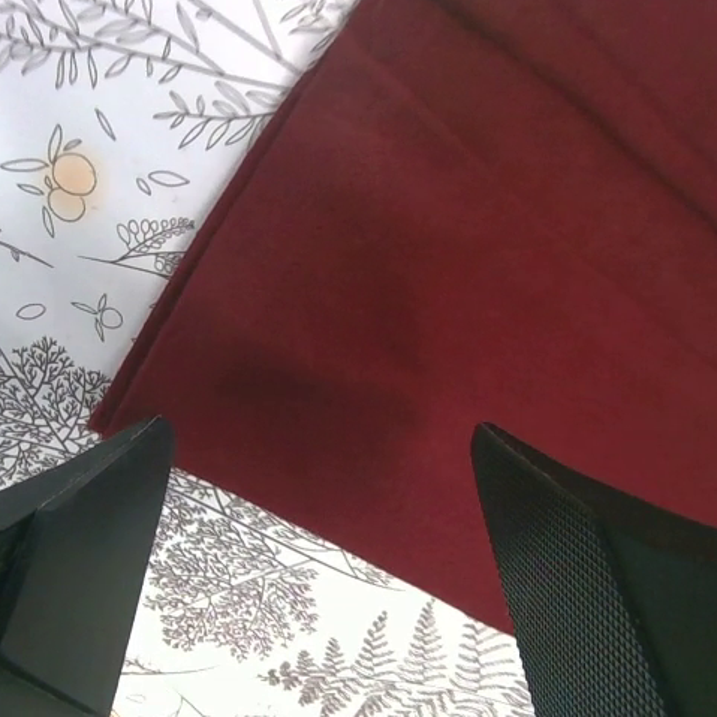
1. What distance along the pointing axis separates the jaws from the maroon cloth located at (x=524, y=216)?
Roughly 1.9 in
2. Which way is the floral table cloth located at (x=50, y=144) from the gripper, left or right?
Left
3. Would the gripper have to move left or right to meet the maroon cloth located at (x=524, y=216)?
Right
